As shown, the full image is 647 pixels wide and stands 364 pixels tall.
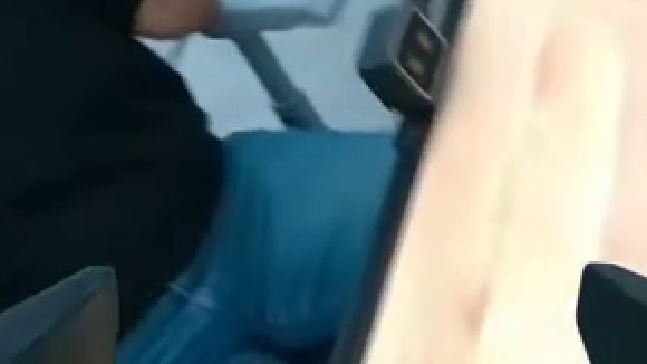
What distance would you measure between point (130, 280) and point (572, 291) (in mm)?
381

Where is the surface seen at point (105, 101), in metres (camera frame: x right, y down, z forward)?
(-0.180, -0.066, 0.587)

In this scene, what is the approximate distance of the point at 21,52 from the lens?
21.23 inches

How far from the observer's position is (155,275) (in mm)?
600

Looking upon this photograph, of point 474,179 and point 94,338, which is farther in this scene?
point 474,179

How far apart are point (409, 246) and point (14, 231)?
31.2cm

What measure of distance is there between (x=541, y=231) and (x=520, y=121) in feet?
0.224

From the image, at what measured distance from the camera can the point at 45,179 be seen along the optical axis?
54.3cm

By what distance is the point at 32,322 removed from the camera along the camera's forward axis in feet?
0.271

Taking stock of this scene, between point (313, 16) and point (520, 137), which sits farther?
point (313, 16)

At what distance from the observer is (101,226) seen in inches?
22.39

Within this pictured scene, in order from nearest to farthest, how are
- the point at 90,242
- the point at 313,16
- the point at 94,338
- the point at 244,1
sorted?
the point at 94,338
the point at 90,242
the point at 313,16
the point at 244,1

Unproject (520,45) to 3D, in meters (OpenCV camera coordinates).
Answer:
(0.110, -0.077, 0.409)

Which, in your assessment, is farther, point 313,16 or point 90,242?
point 313,16

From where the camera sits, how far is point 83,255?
22.00 inches

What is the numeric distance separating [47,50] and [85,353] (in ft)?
1.686

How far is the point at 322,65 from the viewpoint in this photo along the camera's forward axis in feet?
6.321

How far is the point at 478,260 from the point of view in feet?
1.140

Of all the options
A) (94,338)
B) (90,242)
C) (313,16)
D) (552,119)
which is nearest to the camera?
(94,338)

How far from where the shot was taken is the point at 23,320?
0.270 feet

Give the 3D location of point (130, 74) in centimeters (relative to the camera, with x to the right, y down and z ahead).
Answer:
(-16.7, -9.2, 61.4)

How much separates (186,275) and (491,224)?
33.8cm

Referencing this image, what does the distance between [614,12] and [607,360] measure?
32.5cm
